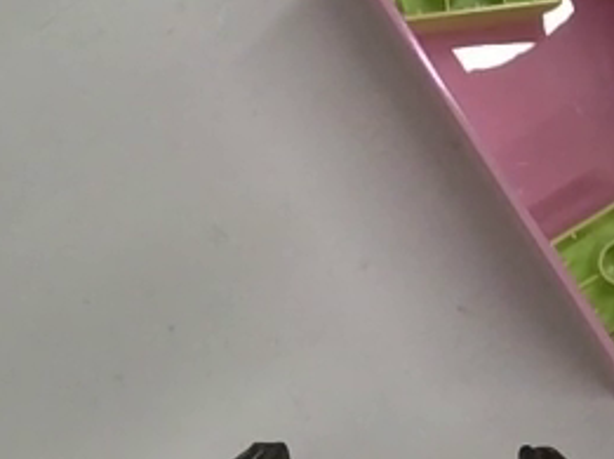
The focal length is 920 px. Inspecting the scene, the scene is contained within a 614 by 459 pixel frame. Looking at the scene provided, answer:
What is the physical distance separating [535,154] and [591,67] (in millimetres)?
31

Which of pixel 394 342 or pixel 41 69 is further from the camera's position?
pixel 41 69

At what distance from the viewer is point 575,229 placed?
0.252 meters

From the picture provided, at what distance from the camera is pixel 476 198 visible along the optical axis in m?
0.283

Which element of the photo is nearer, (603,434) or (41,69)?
(603,434)

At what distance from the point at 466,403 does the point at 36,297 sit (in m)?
0.140

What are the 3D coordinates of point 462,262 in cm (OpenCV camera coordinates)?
(4.8, 1.0, 28.4)

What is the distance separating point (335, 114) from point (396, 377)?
0.083 meters

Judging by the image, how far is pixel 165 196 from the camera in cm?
29.9

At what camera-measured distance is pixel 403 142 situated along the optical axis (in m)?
0.288

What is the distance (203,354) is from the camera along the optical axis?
0.296 metres

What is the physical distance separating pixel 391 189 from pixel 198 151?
6.1 centimetres

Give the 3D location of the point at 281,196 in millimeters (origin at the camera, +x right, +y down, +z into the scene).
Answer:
(-7, -10, 293)

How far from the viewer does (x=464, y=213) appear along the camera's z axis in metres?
0.284

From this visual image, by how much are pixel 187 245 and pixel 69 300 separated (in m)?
0.042

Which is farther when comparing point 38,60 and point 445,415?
point 38,60

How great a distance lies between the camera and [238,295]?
0.295 m

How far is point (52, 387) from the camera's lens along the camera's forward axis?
303mm

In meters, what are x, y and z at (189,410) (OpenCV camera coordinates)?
(-0.037, 0.058, 0.296)

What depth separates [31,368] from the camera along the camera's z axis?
0.305m

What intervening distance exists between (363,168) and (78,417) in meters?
0.121
